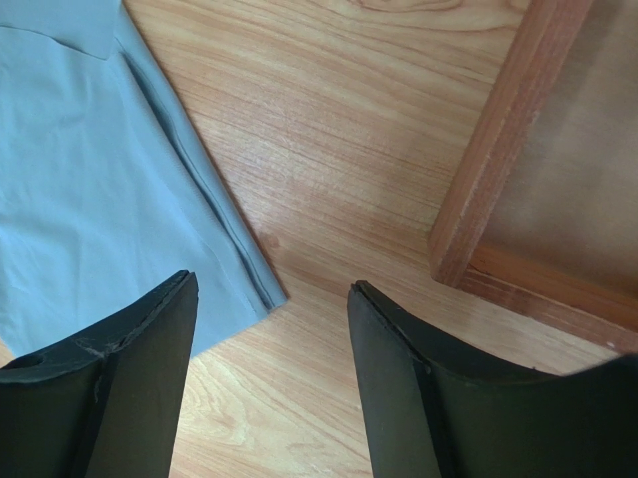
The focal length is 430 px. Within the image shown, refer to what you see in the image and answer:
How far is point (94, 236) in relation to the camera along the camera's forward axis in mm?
190

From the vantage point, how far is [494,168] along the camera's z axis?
105 mm

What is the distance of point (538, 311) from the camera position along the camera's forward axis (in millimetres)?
112

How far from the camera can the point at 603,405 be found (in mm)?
41

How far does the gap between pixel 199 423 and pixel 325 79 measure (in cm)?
16.3

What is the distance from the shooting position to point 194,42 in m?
0.16

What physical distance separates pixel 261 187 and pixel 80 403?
0.12 metres

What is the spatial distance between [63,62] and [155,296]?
0.13 meters

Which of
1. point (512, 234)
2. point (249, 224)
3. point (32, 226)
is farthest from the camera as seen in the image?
point (32, 226)

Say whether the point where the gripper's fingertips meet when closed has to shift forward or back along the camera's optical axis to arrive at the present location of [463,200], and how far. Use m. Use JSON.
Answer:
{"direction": "back", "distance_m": 0.036}

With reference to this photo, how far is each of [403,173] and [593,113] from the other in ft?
0.19

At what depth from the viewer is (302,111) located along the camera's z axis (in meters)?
0.16

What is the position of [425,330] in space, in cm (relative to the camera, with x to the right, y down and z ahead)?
(2.4, 2.1, 9.9)

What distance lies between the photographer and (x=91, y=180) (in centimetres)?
18.4

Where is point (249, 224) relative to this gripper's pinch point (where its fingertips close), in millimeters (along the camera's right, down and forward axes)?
(-11, -22, 25)

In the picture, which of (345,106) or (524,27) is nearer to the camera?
(524,27)

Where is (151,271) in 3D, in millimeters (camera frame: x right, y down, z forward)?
(-76, 15, 187)

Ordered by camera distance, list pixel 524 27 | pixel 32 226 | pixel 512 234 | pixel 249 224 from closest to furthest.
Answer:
pixel 524 27 → pixel 512 234 → pixel 249 224 → pixel 32 226

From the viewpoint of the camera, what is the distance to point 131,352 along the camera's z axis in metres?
0.08

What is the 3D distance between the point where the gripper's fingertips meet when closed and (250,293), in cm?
3.4

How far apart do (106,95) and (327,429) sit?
17.2cm

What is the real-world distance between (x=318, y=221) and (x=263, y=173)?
0.03 m

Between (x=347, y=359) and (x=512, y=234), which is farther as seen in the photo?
(x=347, y=359)

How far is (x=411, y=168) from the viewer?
156mm

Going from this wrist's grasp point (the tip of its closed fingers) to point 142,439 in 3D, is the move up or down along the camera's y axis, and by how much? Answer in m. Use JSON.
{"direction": "down", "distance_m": 0.027}

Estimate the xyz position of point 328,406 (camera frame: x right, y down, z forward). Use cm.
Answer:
(0.4, 7.1, 18.3)
